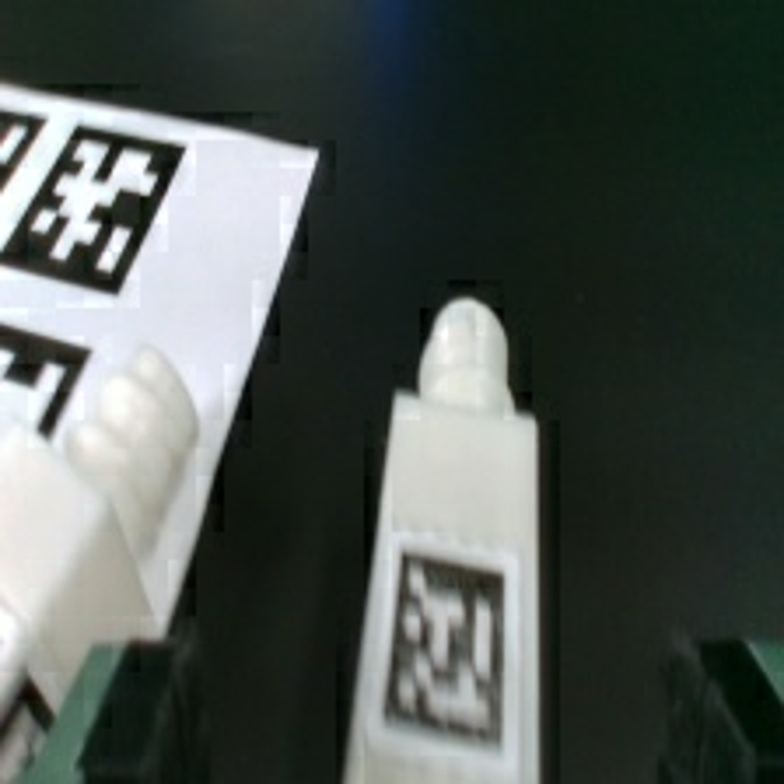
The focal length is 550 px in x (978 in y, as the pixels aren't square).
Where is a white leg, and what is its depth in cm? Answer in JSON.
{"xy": [456, 491], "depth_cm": 11.0}
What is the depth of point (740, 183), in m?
0.199
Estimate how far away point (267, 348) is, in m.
0.170
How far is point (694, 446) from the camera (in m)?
0.152
